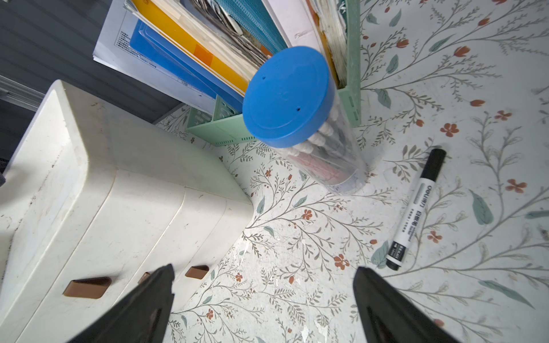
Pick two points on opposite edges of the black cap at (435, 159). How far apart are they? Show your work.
Actual span ≈ 3.7 cm
Edge pixels: (428, 178), (440, 149)
Apparent span = √((440 − 428)² + (178 − 149)²) = 31 px
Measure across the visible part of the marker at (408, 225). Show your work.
Actual span ≈ 14.4 cm
Edge pixels: (390, 268), (441, 149)
Apparent span = √((441 − 390)² + (268 − 149)²) = 129 px
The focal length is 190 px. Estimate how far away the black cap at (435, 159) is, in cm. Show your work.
Distance = focal length × actual span ÷ apparent span = 190 × 3.7 ÷ 31 = 22.7 cm
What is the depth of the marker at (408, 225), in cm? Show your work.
Distance = focal length × actual span ÷ apparent span = 190 × 14.4 ÷ 129 = 21.2 cm
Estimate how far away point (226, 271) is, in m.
0.359
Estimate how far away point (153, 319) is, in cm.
8.1
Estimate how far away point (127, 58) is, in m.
0.328
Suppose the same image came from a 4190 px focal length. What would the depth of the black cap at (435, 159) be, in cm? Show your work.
Distance = focal length × actual span ÷ apparent span = 4190 × 3.7 ÷ 31 = 500.1 cm
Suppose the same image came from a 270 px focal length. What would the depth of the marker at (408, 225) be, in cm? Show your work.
Distance = focal length × actual span ÷ apparent span = 270 × 14.4 ÷ 129 = 30.1 cm
